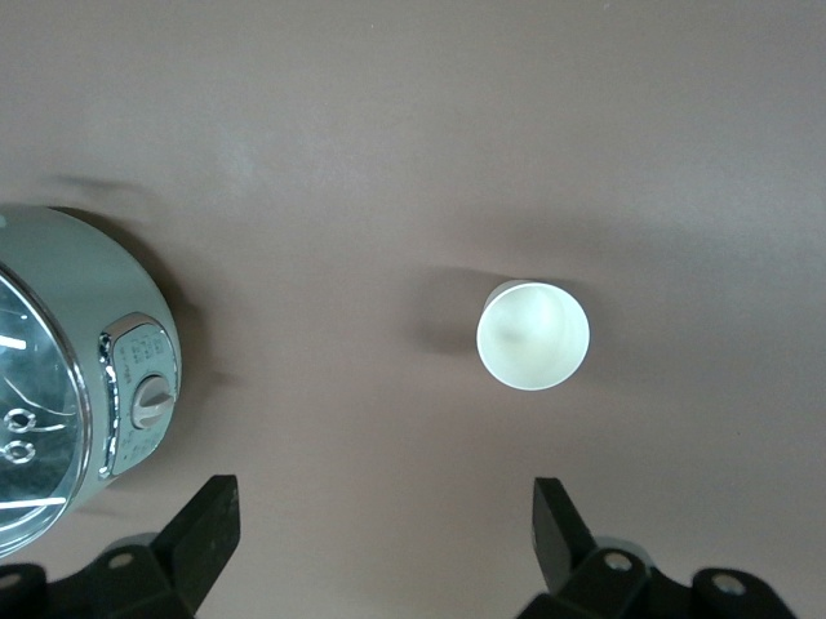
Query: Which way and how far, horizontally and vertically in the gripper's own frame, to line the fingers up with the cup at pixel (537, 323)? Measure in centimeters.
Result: right 11 cm, up 3 cm
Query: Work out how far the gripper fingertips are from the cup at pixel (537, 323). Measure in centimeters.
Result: 28 cm
